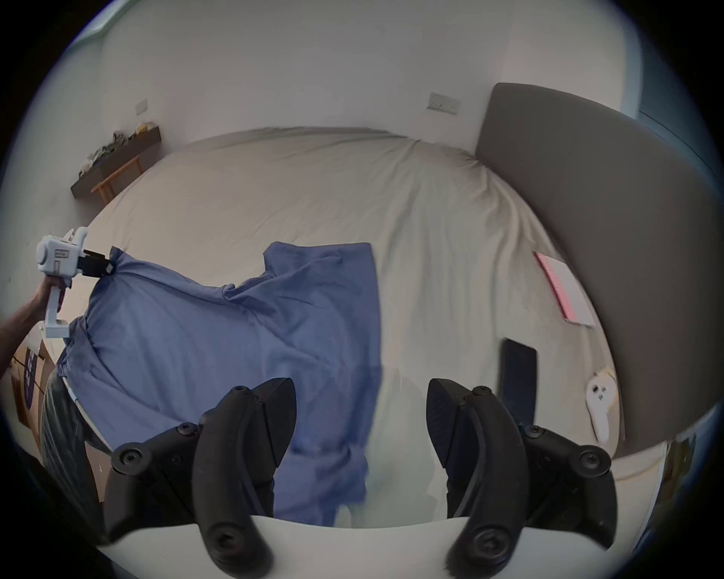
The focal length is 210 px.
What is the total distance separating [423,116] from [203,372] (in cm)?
139.6

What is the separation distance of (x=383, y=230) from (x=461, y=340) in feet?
0.825

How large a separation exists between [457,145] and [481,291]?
1.150m

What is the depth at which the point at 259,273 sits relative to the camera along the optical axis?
322mm

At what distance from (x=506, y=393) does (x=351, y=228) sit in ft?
1.270

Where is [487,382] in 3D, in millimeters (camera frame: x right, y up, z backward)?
(173, -127, -245)

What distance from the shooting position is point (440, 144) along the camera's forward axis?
1.002 m

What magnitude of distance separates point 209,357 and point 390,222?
404 millimetres

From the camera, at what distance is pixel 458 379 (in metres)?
0.248

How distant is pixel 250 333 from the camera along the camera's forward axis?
0.834 feet

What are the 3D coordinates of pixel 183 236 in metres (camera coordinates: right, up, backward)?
(-0.404, 0.121, -0.366)

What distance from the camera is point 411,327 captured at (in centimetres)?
28.9

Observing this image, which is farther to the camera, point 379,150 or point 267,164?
point 379,150

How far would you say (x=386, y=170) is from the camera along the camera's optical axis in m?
0.616

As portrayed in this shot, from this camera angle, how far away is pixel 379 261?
1.184 ft

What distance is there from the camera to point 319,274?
31.5 cm

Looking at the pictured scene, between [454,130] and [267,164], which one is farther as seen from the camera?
[454,130]

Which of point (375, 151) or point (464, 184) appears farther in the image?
point (375, 151)

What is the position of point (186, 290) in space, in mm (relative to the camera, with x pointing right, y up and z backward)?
(-284, -1, -272)

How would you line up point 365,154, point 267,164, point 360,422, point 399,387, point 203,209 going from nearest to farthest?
point 360,422, point 399,387, point 203,209, point 267,164, point 365,154

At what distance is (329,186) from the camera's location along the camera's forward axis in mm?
512

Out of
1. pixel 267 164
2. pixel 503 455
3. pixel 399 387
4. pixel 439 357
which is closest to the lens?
pixel 503 455

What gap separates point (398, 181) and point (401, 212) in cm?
18.2
